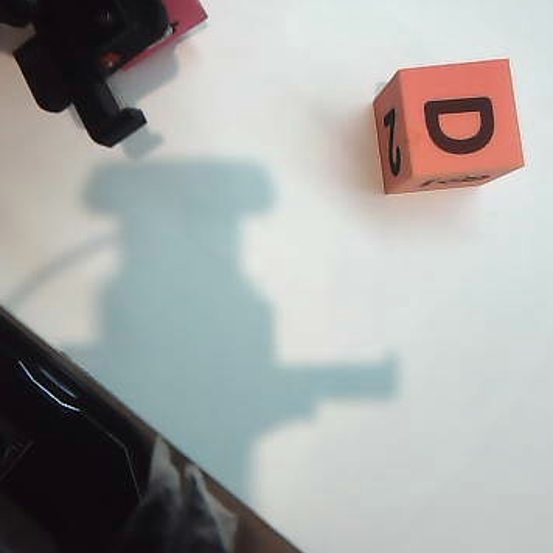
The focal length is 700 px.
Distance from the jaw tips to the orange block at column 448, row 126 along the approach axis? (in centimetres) 23.2 cm.
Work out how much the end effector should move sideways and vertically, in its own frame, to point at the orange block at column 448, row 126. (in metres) 0.095 m to the right, 0.049 m down.
